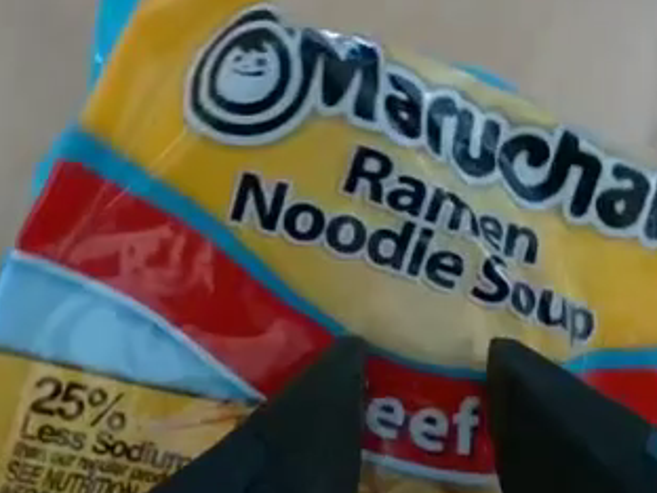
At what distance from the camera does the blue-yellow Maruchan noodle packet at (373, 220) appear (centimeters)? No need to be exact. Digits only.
10

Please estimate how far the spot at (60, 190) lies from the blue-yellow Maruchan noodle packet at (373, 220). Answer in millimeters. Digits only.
44

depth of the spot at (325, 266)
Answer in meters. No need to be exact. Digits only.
0.10

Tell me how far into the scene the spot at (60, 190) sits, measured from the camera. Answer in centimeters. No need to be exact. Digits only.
10

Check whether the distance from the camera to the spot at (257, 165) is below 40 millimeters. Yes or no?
no

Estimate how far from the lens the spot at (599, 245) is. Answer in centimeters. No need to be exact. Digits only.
11

